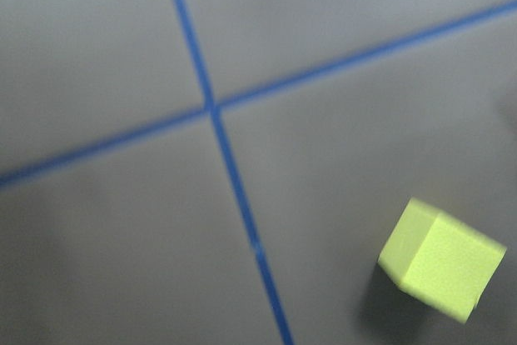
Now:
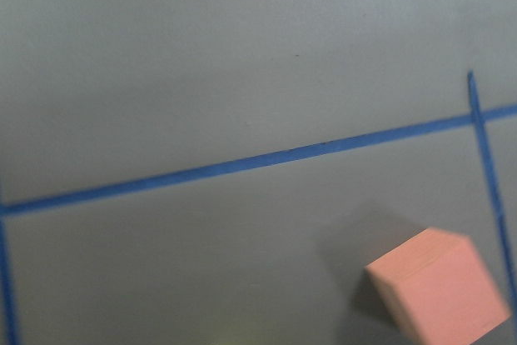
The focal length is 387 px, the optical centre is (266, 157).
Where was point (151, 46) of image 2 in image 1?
out of view
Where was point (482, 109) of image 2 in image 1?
out of view
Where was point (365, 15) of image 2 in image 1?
out of view
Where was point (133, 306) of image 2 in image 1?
[341, 171]
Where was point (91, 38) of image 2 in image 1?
out of view
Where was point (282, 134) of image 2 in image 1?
[454, 7]
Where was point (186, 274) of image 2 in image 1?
[382, 140]
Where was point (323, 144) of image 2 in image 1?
[492, 11]
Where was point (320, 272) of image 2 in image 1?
[500, 126]
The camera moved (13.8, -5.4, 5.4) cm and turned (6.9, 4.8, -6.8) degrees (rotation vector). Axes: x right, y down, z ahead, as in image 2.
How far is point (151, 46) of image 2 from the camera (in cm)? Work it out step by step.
Same point in image 1: out of view, so can't triangulate
Depth ~ 32.0 cm
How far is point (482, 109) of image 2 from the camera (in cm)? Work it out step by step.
Same point in image 1: out of view, so can't triangulate
Depth ~ 33.4 cm
